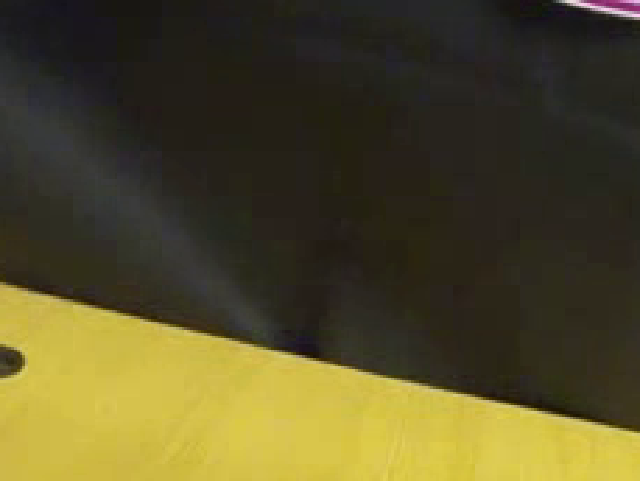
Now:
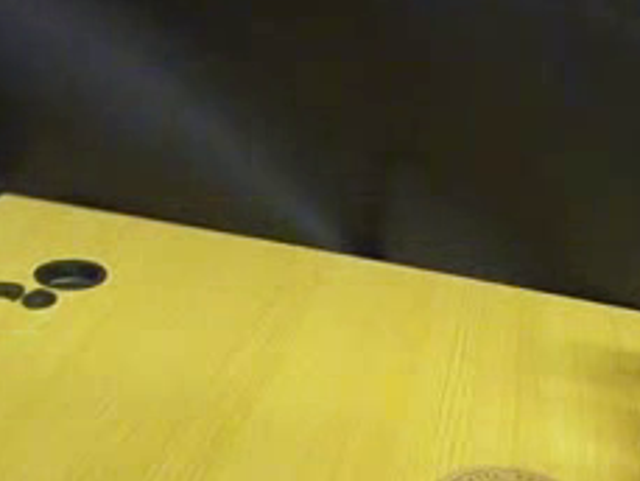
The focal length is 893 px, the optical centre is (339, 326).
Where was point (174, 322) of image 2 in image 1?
[93, 416]
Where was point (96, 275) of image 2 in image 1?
[14, 362]
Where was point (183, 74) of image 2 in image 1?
[115, 150]
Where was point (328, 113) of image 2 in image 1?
[265, 199]
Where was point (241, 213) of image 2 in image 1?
[172, 300]
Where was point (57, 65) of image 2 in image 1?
out of view
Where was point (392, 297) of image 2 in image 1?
[322, 398]
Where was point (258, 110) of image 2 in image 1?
[192, 193]
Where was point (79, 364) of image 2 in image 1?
out of view
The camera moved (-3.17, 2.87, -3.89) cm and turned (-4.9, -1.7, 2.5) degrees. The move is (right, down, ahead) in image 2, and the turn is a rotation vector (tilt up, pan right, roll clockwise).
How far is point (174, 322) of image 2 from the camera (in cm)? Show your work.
In image 1: (93, 416)
Lens distortion: too large to triangulate
Depth by eye ≈ 58.7 cm
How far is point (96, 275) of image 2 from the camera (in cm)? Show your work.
In image 1: (14, 362)
Lens distortion: too large to triangulate
Depth by eye ≈ 63.1 cm
